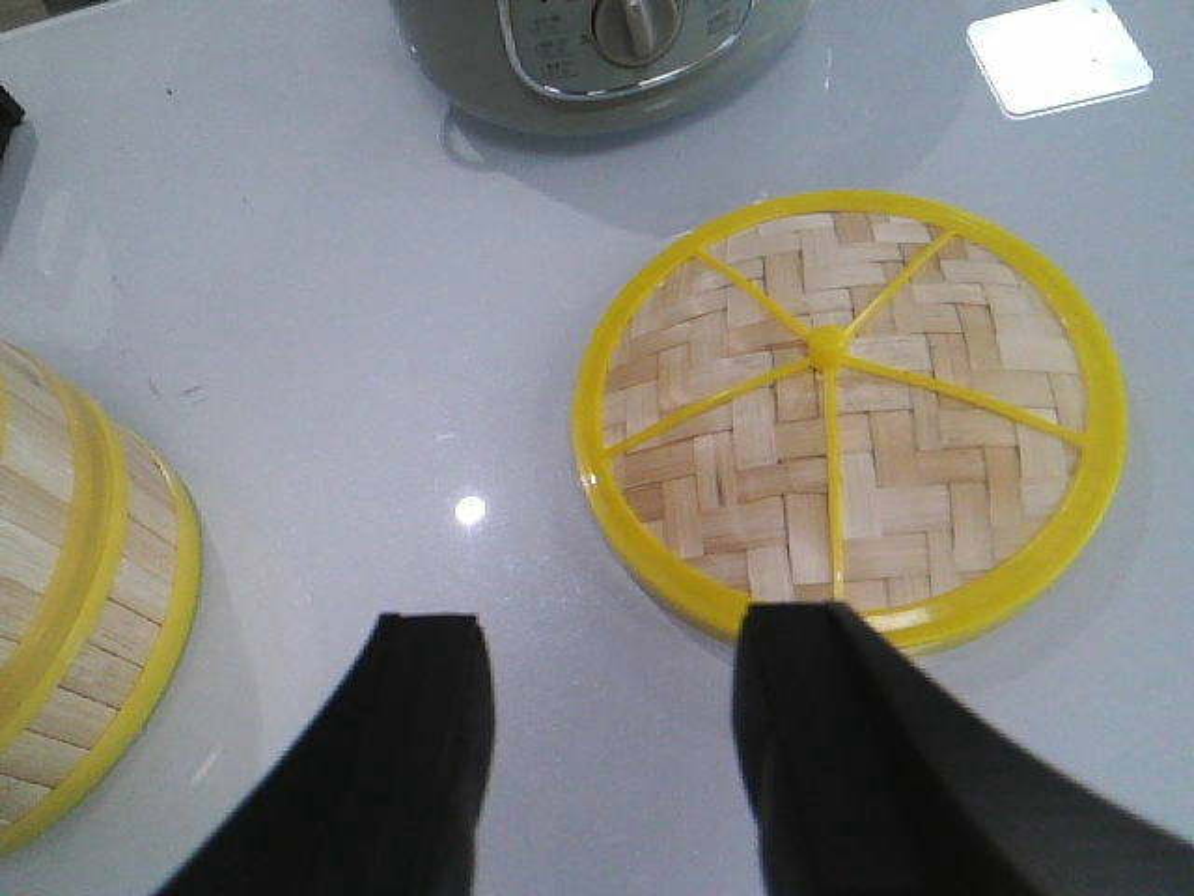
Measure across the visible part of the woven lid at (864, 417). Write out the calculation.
Physical size: about 21.5 cm
Endpoints: (577, 400), (1125, 434)
Size in pixels = sqrt((1125 - 577)^2 + (434 - 400)^2) = 549 px
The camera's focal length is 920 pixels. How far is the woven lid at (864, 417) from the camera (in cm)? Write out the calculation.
Distance from the camera = focal length * physical size / size in pixels = 920 * 21.5 / 549 = 36.0 cm
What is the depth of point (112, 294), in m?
0.537
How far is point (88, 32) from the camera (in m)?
0.697
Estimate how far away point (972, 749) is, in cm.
7.4
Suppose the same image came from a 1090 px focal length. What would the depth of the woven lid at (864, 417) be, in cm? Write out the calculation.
Distance from the camera = focal length * physical size / size in pixels = 1090 * 21.5 / 549 = 42.7 cm
